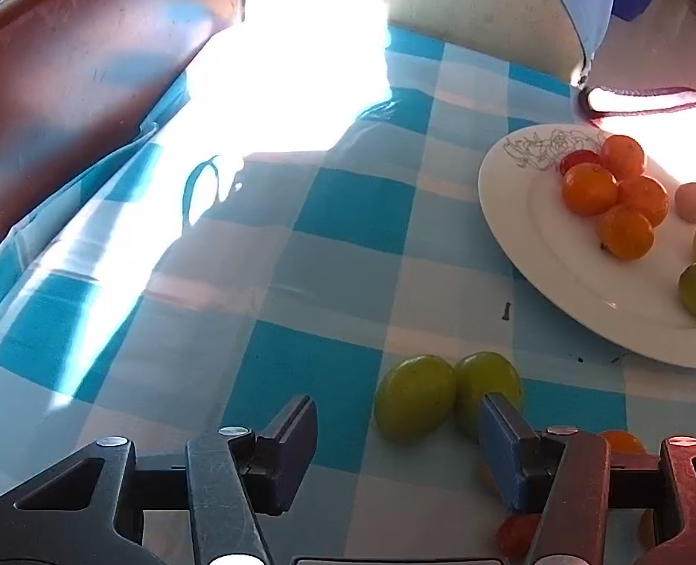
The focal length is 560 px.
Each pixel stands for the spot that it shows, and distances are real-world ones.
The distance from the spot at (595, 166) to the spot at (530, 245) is 0.071 m.
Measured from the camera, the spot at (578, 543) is 0.064 m away.
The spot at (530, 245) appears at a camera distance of 0.270 m.
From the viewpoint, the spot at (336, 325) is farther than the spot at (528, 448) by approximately 0.138 m.
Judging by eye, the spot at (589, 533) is 0.066 m from the camera.
